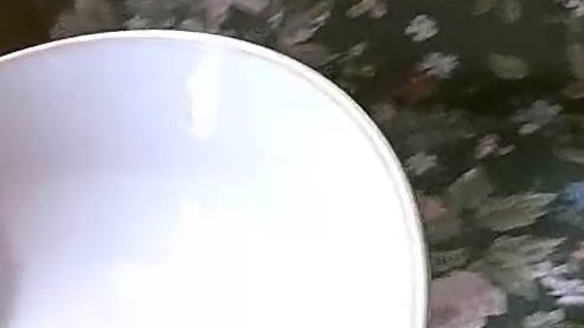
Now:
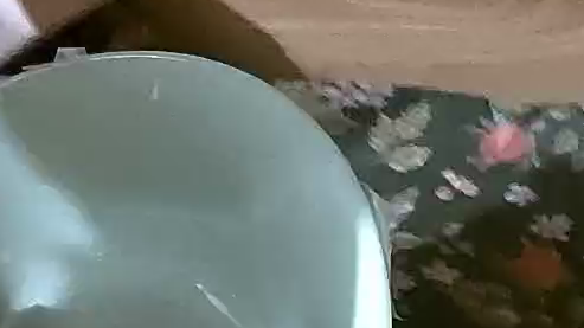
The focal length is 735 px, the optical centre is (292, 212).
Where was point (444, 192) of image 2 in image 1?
out of view
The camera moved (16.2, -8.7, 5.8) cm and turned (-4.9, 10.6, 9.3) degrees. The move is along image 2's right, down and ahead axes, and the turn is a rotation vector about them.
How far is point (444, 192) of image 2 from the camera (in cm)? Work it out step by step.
In image 1: out of view, so can't triangulate
Estimated depth ~ 27.9 cm
